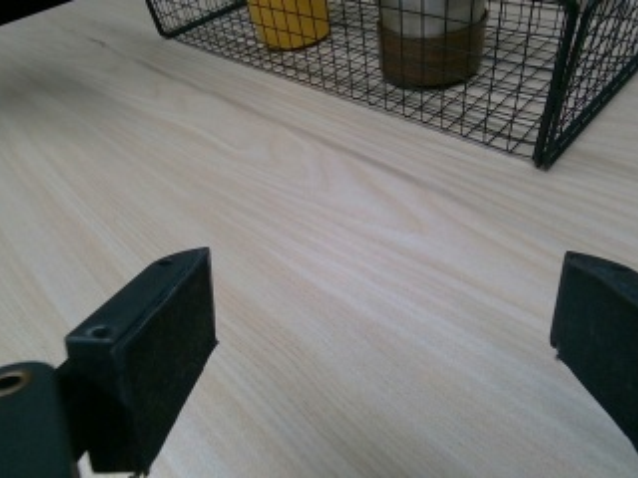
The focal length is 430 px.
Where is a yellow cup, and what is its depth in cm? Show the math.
Position in the image: (290, 20)
Edges: (254, 24), (327, 24)
Size in the image = 327 - 254 = 73 px
True size ≈ 5.8 cm
Depth = focal length · true size / size in the image = 430 · 5.8 / 73 = 34.2 cm
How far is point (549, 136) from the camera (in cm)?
19.8
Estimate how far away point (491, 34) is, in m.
0.320
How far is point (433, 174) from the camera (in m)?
0.220
